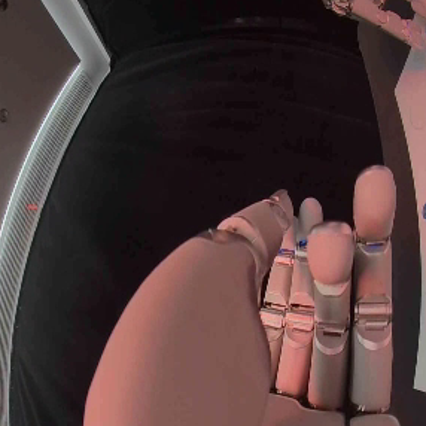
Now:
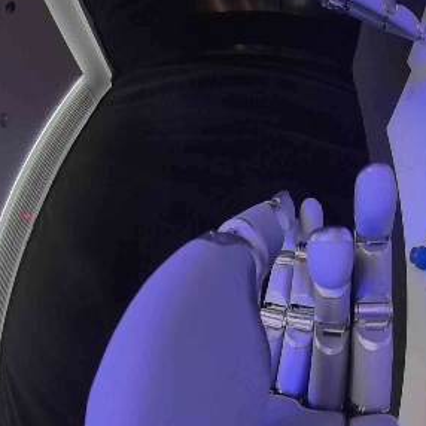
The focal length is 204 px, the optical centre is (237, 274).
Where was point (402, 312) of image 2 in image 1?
[416, 270]
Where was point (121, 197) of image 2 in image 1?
[126, 179]
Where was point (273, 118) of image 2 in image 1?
[277, 90]
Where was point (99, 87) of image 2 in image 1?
[97, 72]
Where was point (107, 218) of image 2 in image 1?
[114, 201]
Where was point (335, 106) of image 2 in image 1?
[340, 76]
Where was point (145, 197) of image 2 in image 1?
[150, 177]
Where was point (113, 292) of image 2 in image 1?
[123, 274]
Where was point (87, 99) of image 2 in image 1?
[86, 85]
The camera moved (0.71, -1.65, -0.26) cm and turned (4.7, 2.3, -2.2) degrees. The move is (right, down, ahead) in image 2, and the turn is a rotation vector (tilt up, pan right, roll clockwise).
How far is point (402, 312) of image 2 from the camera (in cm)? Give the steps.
Same point in image 1: (416, 270)
Lens distortion: too large to triangulate
Depth by eye ≈ 21.4 cm
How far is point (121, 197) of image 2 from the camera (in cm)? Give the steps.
Same point in image 1: (126, 179)
Lens distortion: too large to triangulate
Depth by eye ≈ 77.7 cm
